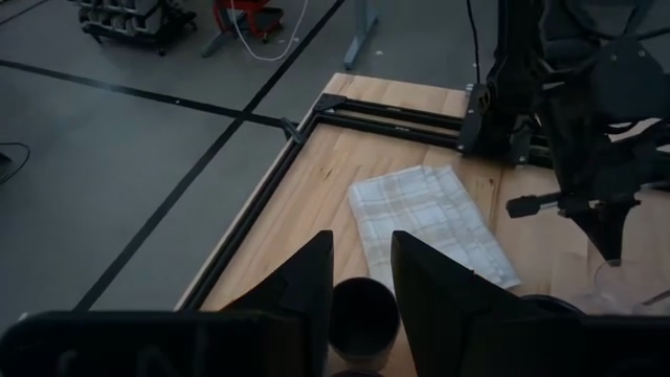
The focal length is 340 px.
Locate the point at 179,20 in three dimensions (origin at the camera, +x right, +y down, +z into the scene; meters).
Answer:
(-1.393, -1.514, 2.967)

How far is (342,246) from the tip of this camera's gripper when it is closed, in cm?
46.3

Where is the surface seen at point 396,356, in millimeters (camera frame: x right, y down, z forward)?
(73, 205, 419)

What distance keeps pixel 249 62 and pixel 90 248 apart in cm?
168.3

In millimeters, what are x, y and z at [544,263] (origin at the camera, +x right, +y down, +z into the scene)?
(312, 107, 505)

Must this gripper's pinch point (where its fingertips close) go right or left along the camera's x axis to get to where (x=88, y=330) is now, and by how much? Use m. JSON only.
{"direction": "left", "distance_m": 0.036}

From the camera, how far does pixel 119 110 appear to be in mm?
2447

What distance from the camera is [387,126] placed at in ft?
2.340

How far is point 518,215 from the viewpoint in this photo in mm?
406

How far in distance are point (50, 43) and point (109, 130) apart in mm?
1893

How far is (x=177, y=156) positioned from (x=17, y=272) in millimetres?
953

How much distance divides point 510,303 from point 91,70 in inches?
144.69

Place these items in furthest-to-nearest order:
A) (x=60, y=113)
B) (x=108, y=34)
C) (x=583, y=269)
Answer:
(x=108, y=34) > (x=60, y=113) > (x=583, y=269)

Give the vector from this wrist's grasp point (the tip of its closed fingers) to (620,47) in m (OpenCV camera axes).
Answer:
(0.256, -0.154, 0.205)

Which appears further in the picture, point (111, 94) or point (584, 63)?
point (111, 94)

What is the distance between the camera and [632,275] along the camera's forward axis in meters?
0.475

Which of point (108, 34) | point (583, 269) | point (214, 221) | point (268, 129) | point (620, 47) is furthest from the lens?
point (108, 34)

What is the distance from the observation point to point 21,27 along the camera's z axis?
3599 mm

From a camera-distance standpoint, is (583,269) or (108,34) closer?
(583,269)

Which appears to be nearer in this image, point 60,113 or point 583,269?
point 583,269

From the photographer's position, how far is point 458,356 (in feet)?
0.207

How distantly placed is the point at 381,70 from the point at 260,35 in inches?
44.50

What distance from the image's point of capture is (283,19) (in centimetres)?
298.3

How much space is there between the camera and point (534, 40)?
1.325 feet

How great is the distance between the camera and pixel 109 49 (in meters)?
3.063

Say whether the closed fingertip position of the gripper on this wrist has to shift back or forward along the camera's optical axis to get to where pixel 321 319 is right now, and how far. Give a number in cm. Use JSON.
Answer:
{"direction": "back", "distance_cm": 3.2}

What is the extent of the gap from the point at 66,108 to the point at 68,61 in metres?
0.798
